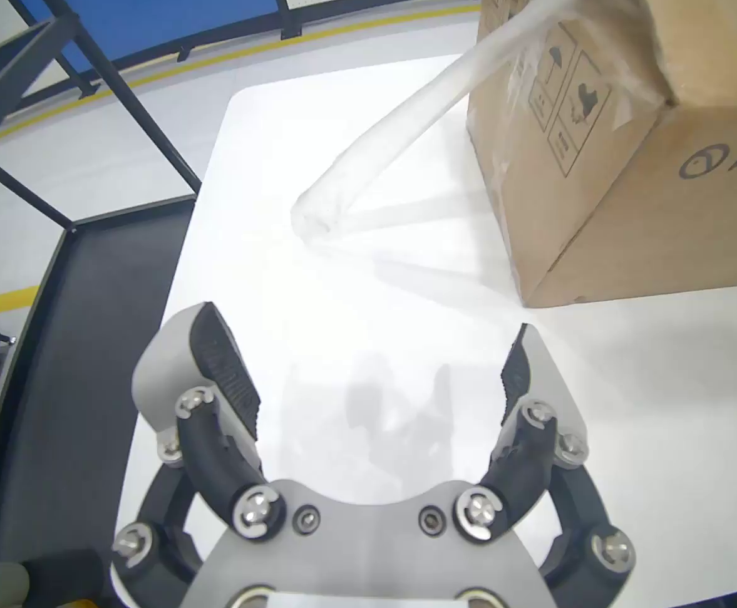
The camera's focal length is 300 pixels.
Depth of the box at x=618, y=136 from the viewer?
11.3 cm.
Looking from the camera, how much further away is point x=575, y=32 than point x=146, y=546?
6.3 cm.
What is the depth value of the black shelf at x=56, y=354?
51.6 cm.
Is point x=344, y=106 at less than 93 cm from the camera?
Yep.
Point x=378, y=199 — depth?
31.3 cm.
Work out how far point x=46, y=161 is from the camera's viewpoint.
157.4 cm.
